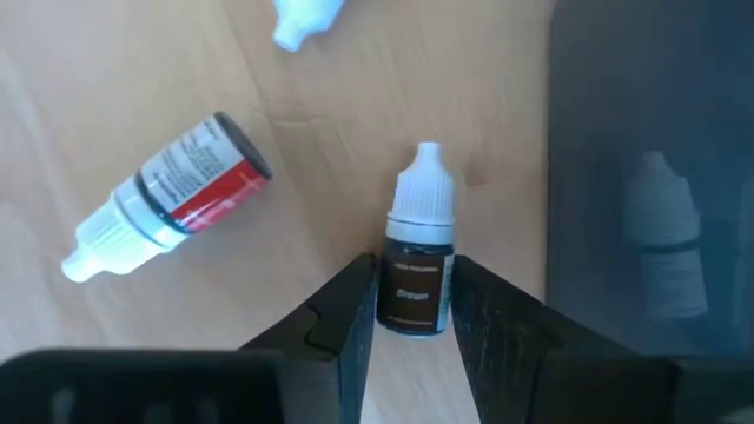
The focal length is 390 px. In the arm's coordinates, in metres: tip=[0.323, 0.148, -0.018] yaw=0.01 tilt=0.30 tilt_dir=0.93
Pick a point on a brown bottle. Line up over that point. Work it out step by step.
Brown bottle: pixel (414, 254)
Where the gripper would land: (413, 276)
Gap right in the image ≈ -0.004 m
Gap up in the image ≈ 0.010 m
Image right, in the arm's axes = (cos(yaw), sin(yaw)) = (cos(0.01), sin(0.01)) = (1.000, 0.010)
Image up, in the arm's axes = (-sin(yaw), cos(yaw)) = (-0.010, 1.000)
Move = gap right · image right + gap up · image up = -0.004 · (1.000, 0.010) + 0.010 · (-0.010, 1.000) = (-0.004, 0.010) m
Target = tip + move = (0.323, 0.148) + (-0.004, 0.010) = (0.319, 0.158) m
Length of the move = √((-0.004)² + 0.010²) = 0.011 m
Lined up already (within 0.02 m)? 0.011 < 0.02, so yes
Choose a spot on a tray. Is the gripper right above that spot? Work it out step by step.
Tray: pixel (593, 183)
Where the gripper would land: (413, 276)
Gap right in the image ≈ 0.055 m
Gap up in the image ≈ 0.026 m
Image right, in the arm's axes = (cos(yaw), sin(yaw)) = (cos(0.01), sin(0.01)) = (1.000, 0.010)
Image up, in the arm's axes = (-sin(yaw), cos(yaw)) = (-0.010, 1.000)
Move = gap right · image right + gap up · image up = 0.055 · (1.000, 0.010) + 0.026 · (-0.010, 1.000) = (0.055, 0.027) m
Target = tip + move = (0.323, 0.148) + (0.055, 0.027) = (0.378, 0.175) m
Length of the move = √(0.055² + 0.027²) = 0.061 m
Lined up (within 0.02 m)? 0.061 ≥ 0.02, so no
